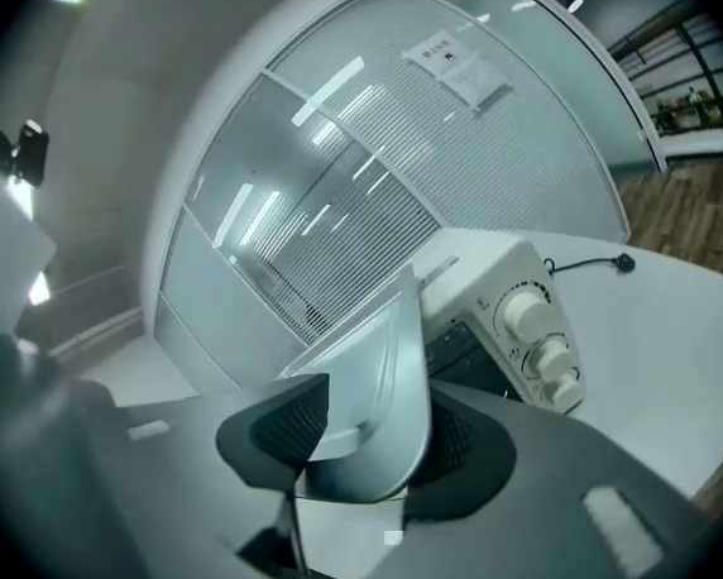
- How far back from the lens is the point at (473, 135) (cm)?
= 64.3
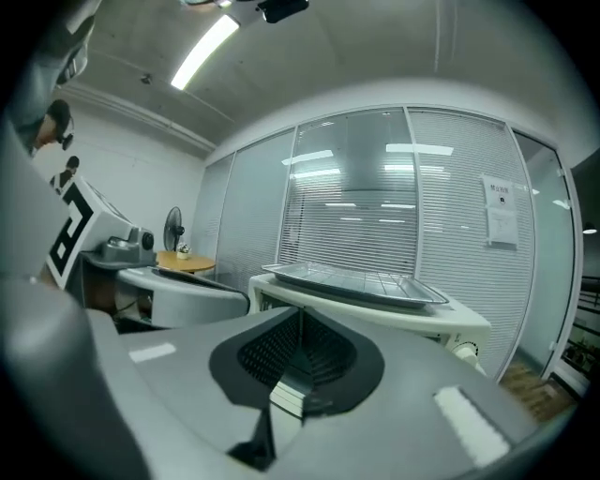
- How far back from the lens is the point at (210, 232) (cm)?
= 189.3
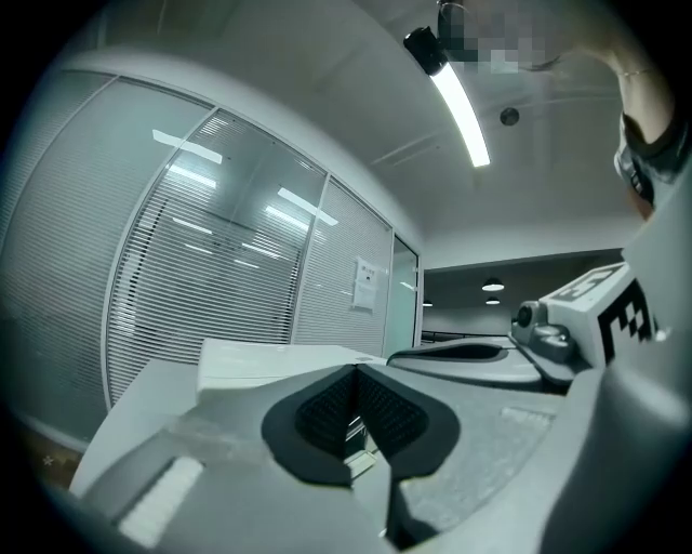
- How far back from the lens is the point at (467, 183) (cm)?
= 213.0
